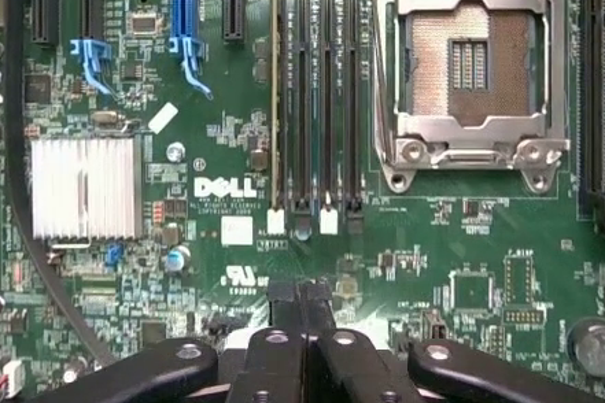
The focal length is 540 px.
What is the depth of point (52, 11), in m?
0.230
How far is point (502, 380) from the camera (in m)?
0.092
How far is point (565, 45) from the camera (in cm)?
21.6
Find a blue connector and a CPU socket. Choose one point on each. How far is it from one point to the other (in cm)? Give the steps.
Blue connector: pixel (91, 51), depth ≈ 21.7 cm
CPU socket: pixel (468, 30), depth ≈ 21.7 cm
Offset in the image plane ≈ 15.2 cm
Depth offset = 21.7 - 21.7 = 0.0 cm
Total distance = sqrt(offset in the image plane^2 + depth offset^2) = sqrt(15.2^2 + 0.0^2) = 15.2 cm
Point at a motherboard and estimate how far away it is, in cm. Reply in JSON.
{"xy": [325, 54], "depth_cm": 22.2}
